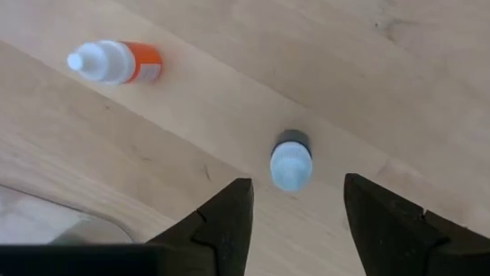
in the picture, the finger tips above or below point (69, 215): above
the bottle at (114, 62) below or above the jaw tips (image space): above
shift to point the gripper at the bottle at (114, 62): left: 73 millimeters, up: 42 millimeters
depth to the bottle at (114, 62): 114 millimeters
